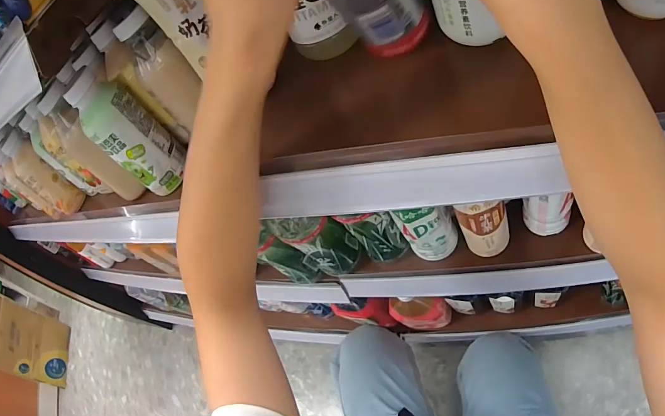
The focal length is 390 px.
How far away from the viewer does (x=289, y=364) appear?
1100 millimetres

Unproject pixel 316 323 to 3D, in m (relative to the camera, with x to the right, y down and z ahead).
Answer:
(-0.051, 0.290, 0.959)

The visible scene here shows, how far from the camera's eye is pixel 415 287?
1.926 ft

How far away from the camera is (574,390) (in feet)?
2.41

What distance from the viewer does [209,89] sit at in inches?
7.80

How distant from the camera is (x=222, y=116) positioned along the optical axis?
0.655 ft

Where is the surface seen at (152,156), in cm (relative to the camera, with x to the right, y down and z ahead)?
(-20.1, -4.9, 39.2)

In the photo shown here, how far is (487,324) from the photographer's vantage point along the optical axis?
771mm

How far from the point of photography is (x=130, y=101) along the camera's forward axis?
1.175 feet

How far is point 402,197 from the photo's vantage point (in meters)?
0.27

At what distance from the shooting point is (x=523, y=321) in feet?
2.45
